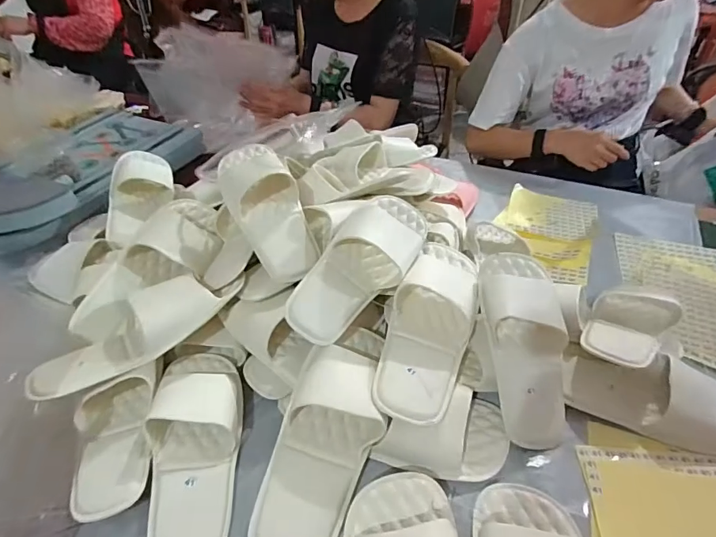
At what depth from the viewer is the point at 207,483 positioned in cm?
47.1

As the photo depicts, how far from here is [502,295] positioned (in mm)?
567

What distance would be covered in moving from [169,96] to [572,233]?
89.0cm

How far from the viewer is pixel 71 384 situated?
1.584 feet

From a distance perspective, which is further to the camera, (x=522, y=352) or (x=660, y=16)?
(x=660, y=16)

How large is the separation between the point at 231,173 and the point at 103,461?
0.38 m

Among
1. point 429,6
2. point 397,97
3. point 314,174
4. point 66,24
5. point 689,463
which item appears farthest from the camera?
point 429,6

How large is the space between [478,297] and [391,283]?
0.12 meters

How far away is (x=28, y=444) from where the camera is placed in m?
0.49

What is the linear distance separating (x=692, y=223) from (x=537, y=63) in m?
0.45

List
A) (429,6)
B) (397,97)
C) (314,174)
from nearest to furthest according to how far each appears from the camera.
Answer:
(314,174), (397,97), (429,6)

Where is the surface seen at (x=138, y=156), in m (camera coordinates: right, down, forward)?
(-0.410, -0.209, 0.816)

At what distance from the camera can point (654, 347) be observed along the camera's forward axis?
56.1 centimetres

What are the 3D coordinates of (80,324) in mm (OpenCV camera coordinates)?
(-350, 70, 551)

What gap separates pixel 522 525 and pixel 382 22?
112.9 centimetres

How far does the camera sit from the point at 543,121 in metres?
1.04

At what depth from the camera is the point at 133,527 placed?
0.46 metres

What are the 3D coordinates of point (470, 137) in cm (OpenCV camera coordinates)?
(26.9, -31.2, 105.0)

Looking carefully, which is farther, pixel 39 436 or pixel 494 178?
pixel 494 178

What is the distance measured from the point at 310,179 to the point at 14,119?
2.789 ft

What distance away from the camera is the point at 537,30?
3.026 ft

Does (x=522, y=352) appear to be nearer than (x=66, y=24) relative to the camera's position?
Yes

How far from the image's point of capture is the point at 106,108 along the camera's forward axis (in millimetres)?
1107
